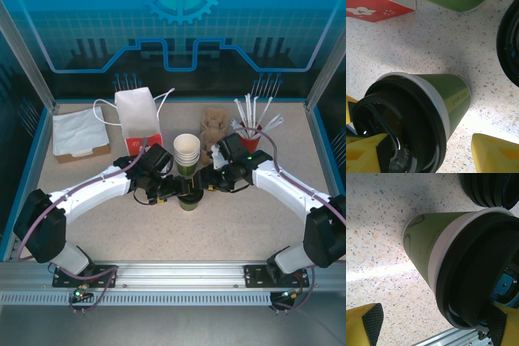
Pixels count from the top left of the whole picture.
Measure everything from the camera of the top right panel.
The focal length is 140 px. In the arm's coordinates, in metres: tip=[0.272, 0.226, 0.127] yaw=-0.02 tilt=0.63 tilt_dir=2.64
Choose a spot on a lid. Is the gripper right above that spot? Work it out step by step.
Lid: at (395, 125)
Spot straight below the gripper: (435, 135)
Error right in the image ≈ -0.026 m
Error up in the image ≈ 0.006 m
Image right, in the arm's axes = (cos(yaw), sin(yaw)) = (cos(-0.02), sin(-0.02)) = (1.000, -0.020)
Image up, in the arm's axes = (-sin(yaw), cos(yaw)) = (0.020, 1.000)
Move = error right × image right + error up × image up = -0.026 × (1.000, -0.020) + 0.006 × (0.020, 1.000) = (-0.026, 0.007) m
New position = tip + move = (0.272, 0.226) + (-0.026, 0.007) = (0.246, 0.233) m
Distance to move = √((-0.026)² + 0.007²) = 0.027 m
Lined up (within 0.02 m)? 0.027 ≥ 0.02, so no
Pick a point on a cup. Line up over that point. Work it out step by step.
Cup: at (451, 92)
Spot straight below the gripper: (435, 135)
Error right in the image ≈ -0.011 m (measured in the arm's xy plane; from this camera angle, the point appears right of the landing spot)
Error up in the image ≈ 0.021 m
Image right, in the arm's axes = (cos(yaw), sin(yaw)) = (cos(-0.02), sin(-0.02)) = (1.000, -0.020)
Image up, in the arm's axes = (-sin(yaw), cos(yaw)) = (0.020, 1.000)
Move = error right × image right + error up × image up = -0.011 × (1.000, -0.020) + 0.021 × (0.020, 1.000) = (-0.011, 0.021) m
New position = tip + move = (0.272, 0.226) + (-0.011, 0.021) = (0.261, 0.247) m
Distance to move = √((-0.011)² + 0.021²) = 0.024 m
Lined up to begin with (within 0.02 m)? 0.024 ≥ 0.02, so no
